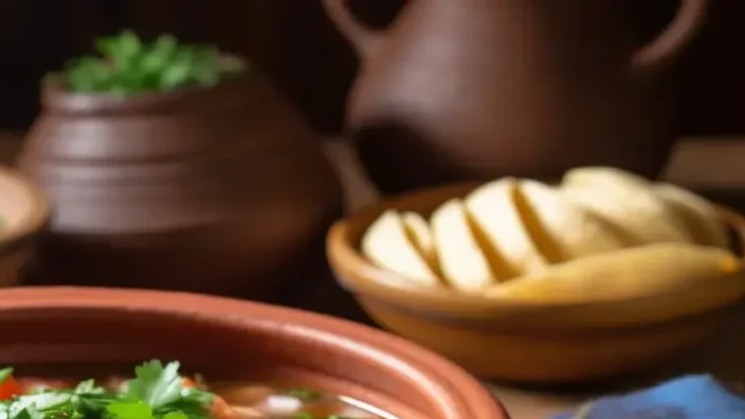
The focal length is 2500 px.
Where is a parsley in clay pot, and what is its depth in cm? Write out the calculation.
Location: (177, 173)
Edge pixels: (34, 124), (333, 219)
Span in pixels = √((333 - 34)² + (219 - 124)²) = 314 px
Physical span ≈ 12.0 cm
Depth = focal length · physical span / span in pixels = 2500 · 12.0 / 314 = 95.5 cm
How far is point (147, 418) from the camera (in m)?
0.679
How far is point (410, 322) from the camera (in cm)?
88.0
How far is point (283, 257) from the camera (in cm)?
97.2
